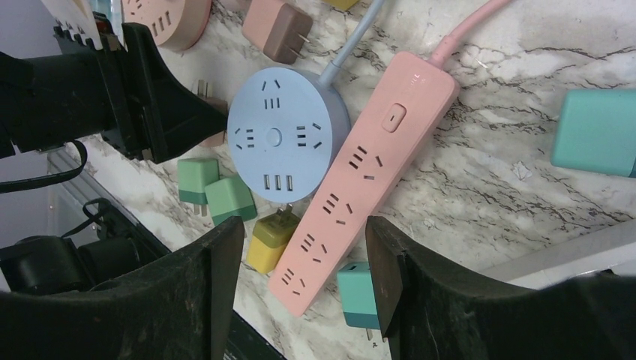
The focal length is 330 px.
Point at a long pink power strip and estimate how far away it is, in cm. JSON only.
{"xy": [414, 97], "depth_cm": 19.9}
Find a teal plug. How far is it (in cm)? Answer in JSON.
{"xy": [595, 144], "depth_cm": 15.8}
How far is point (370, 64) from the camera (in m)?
0.239
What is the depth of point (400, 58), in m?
0.200
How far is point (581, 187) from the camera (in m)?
0.185
